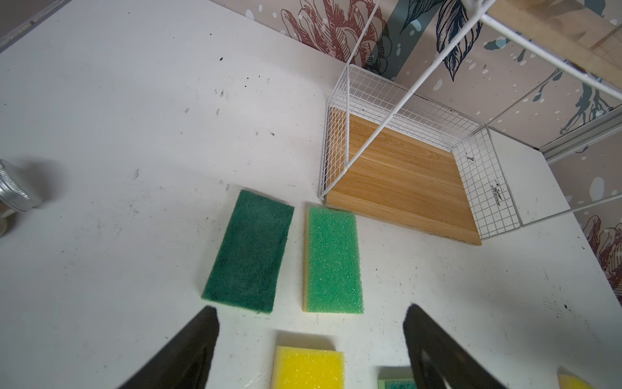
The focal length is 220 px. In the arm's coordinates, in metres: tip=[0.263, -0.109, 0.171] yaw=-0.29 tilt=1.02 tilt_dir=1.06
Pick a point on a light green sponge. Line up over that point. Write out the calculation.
Light green sponge: at (333, 259)
Spot straight below the gripper: (253, 319)
Error right in the image ≈ 0.085 m
Error up in the image ≈ 0.060 m
Image right, in the arm's axes = (cos(yaw), sin(yaw)) = (cos(-0.29), sin(-0.29)) = (0.958, -0.286)
Image up, in the arm's axes = (-sin(yaw), cos(yaw)) = (0.286, 0.958)
Move = error right · image right + error up · image up = 0.085 · (0.958, -0.286) + 0.060 · (0.286, 0.958) = (0.099, 0.033) m
Target = tip + move = (0.263, -0.109) + (0.099, 0.033) = (0.362, -0.076) m
Length of the move = √(0.099² + 0.033²) = 0.104 m
Already lined up (within 0.02 m)? 0.104 ≥ 0.02, so no
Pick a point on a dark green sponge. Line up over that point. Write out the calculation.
Dark green sponge: at (248, 250)
Spot straight below the gripper: (253, 319)
Error right in the image ≈ -0.015 m
Error up in the image ≈ 0.061 m
Image right, in the arm's axes = (cos(yaw), sin(yaw)) = (cos(-0.29), sin(-0.29)) = (0.958, -0.286)
Image up, in the arm's axes = (-sin(yaw), cos(yaw)) = (0.286, 0.958)
Move = error right · image right + error up · image up = -0.015 · (0.958, -0.286) + 0.061 · (0.286, 0.958) = (0.003, 0.063) m
Target = tip + move = (0.263, -0.109) + (0.003, 0.063) = (0.266, -0.046) m
Length of the move = √(0.003² + 0.063²) = 0.063 m
Already lined up (within 0.02 m)? 0.063 ≥ 0.02, so no
